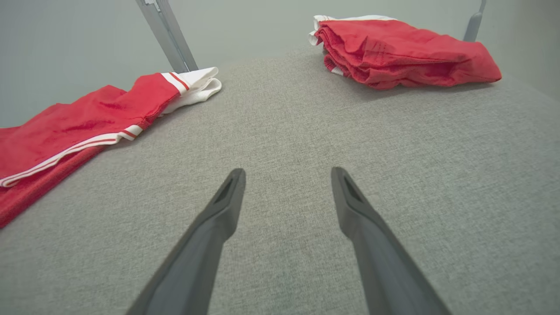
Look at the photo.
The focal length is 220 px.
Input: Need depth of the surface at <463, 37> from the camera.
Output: Approx. 0.766m.
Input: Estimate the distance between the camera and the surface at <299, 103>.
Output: Approx. 0.244m.
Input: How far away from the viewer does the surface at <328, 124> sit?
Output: Approx. 0.211m.
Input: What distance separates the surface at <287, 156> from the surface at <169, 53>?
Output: Approx. 0.655m.
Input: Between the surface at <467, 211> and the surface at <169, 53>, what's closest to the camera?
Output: The surface at <467, 211>.
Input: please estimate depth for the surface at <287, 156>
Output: Approx. 0.192m.
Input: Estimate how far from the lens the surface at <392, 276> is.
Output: Approx. 0.061m.
